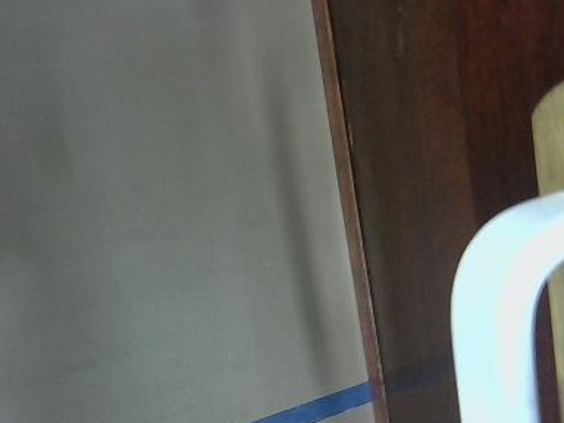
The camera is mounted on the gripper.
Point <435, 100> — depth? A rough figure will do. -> Looks like 208 millimetres.
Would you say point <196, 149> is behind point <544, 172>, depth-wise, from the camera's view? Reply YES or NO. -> YES
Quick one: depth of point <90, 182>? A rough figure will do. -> 244 millimetres or so.
